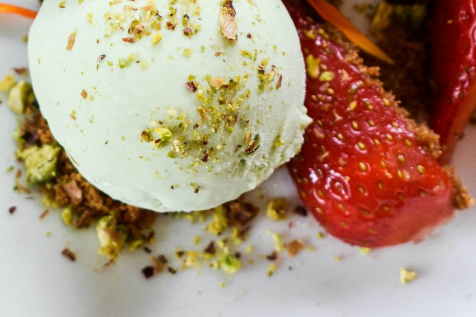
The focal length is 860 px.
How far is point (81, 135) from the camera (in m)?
0.151
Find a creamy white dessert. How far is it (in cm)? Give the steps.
Position in the image: (168, 82)
Edges: (31, 33), (303, 126)
Size in pixels = √((303 − 31)² + (126 − 33)²) = 287 px
Actual size ≈ 4.9 cm
Depth = focal length × actual size ÷ size in pixels = 860 × 4.9 ÷ 287 = 14.7 cm
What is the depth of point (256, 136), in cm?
15.0
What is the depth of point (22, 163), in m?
0.172
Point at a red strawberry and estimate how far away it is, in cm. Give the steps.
Position in the image: (364, 151)
Edges: (293, 4), (406, 242)
Size in pixels = √((406 − 293)² + (242 − 4)²) = 263 px
Actual size ≈ 5.0 cm
Depth = focal length × actual size ÷ size in pixels = 860 × 5.0 ÷ 263 = 16.3 cm
